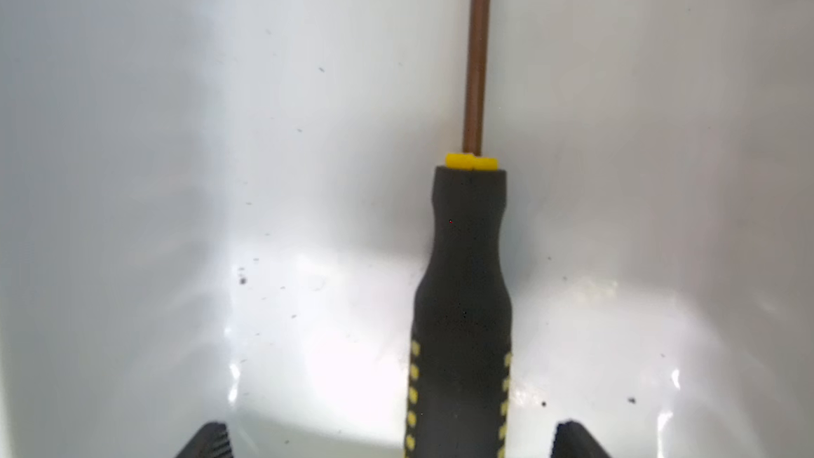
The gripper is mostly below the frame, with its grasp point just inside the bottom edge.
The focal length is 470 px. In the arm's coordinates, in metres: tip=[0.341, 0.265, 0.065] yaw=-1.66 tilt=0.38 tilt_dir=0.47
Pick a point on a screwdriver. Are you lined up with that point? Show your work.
Screwdriver: pixel (460, 323)
Where the gripper would land: (418, 383)
Gap right in the picture ~ 0.010 m
Gap up in the picture ~ 0.015 m
Picture right, in the arm's axes = (cos(yaw), sin(yaw)) = (cos(-1.66), sin(-1.66)) = (-0.089, -0.996)
Picture up, in the arm's axes = (-sin(yaw), cos(yaw)) = (0.996, -0.089)
Move = gap right * picture right + gap up * picture up = 0.010 * (-0.089, -0.996) + 0.015 * (0.996, -0.089) = (0.014, -0.011) m
New position = tip + move = (0.341, 0.265) + (0.014, -0.011) = (0.355, 0.254) m
Length of the move = sqrt(0.014**2 + (-0.011)**2) = 0.018 m
Lined up (within 0.02 m)? 0.018 < 0.02, so yes
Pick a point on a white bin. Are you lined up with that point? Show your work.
White bin: pixel (179, 174)
Where the gripper would land: (418, 383)
Gap right in the picture ~ -0.069 m
Gap up in the picture ~ 0.045 m
Picture right, in the arm's axes = (cos(yaw), sin(yaw)) = (cos(-1.66), sin(-1.66)) = (-0.089, -0.996)
Picture up, in the arm's axes = (-sin(yaw), cos(yaw)) = (0.996, -0.089)
Move = gap right * picture right + gap up * picture up = -0.069 * (-0.089, -0.996) + 0.045 * (0.996, -0.089) = (0.051, 0.065) m
New position = tip + move = (0.341, 0.265) + (0.051, 0.065) = (0.392, 0.330) m
Length of the move = sqrt(0.051**2 + 0.065**2) = 0.083 m
Lined up (within 0.02 m)? 0.083 >= 0.02, so no
